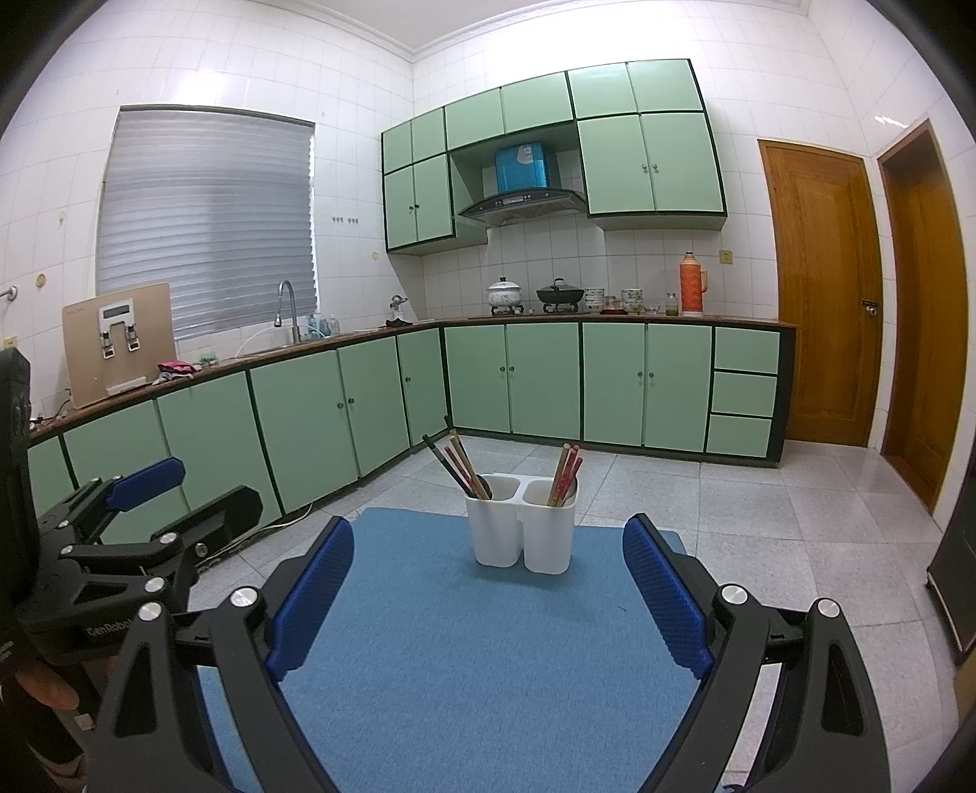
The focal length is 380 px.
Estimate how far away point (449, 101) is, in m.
2.326
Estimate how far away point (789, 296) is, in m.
1.686
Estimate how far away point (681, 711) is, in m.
0.243
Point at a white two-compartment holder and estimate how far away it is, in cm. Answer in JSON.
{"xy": [510, 524], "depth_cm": 48.0}
